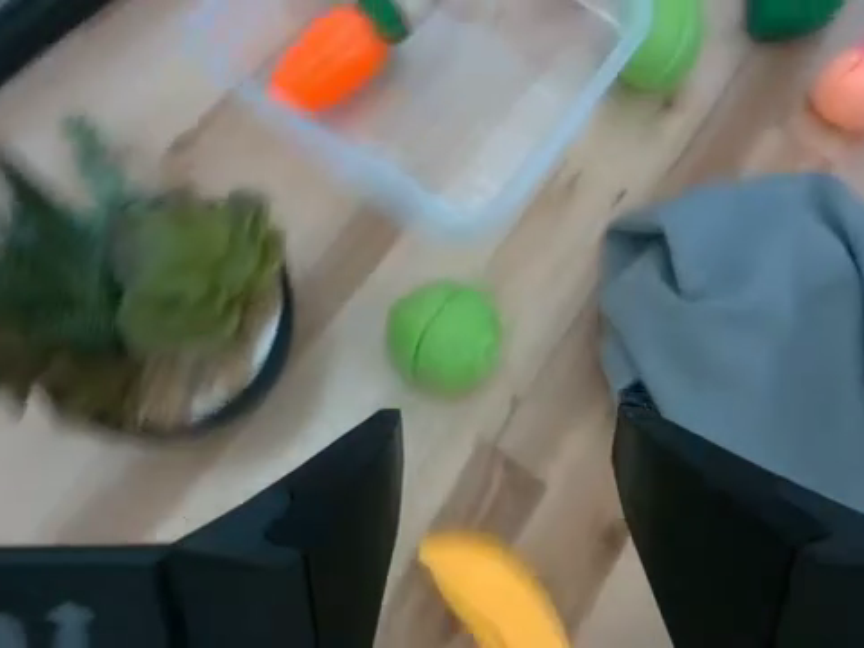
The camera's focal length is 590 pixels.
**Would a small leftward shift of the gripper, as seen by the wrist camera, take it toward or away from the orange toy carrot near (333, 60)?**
Toward.

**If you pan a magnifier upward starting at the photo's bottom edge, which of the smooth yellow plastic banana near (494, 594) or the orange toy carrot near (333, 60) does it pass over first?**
The smooth yellow plastic banana.

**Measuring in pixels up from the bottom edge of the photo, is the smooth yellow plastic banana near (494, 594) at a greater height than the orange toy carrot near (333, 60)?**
No.

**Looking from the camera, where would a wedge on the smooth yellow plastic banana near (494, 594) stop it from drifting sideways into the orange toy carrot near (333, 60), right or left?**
Left.

